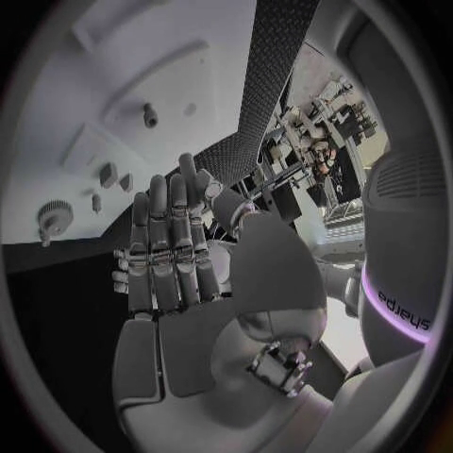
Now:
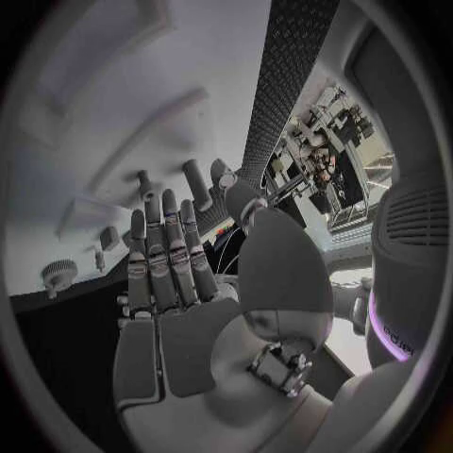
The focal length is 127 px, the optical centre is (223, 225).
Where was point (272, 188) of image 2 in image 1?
[269, 173]
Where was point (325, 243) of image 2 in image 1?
[319, 236]
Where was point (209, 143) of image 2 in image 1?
[207, 94]
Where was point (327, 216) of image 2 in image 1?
[323, 209]
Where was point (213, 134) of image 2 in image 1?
[211, 85]
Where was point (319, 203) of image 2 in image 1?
[316, 196]
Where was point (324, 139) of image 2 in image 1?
[324, 132]
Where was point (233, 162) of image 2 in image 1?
[230, 124]
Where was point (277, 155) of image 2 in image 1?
[276, 142]
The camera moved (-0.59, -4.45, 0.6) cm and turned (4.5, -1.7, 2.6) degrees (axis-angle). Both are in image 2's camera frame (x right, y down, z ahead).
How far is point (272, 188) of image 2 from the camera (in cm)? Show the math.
In image 1: (269, 173)
Lens distortion: too large to triangulate
Depth ~ 109.4 cm
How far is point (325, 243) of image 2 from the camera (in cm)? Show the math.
In image 1: (319, 236)
Lens distortion: too large to triangulate
Depth ~ 271.8 cm
